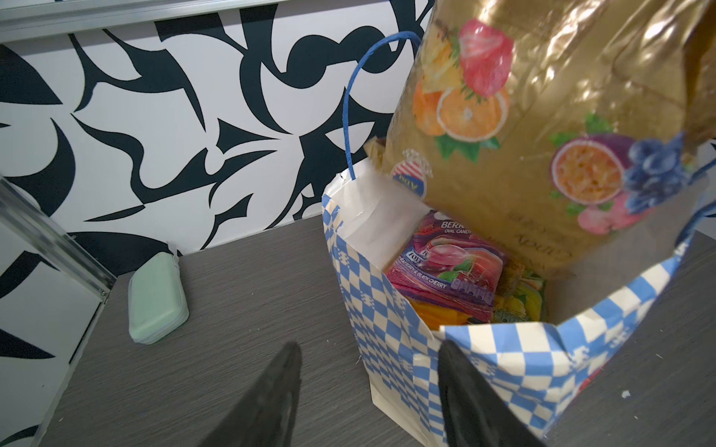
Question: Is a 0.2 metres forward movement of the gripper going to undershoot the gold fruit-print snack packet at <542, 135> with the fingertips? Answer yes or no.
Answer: no

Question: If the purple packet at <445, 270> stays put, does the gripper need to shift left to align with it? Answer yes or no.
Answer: no

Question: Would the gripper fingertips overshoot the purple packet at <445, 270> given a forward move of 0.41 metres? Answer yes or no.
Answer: yes

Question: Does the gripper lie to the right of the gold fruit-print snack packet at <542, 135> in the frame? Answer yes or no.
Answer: no

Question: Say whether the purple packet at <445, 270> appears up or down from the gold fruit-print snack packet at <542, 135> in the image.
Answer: down

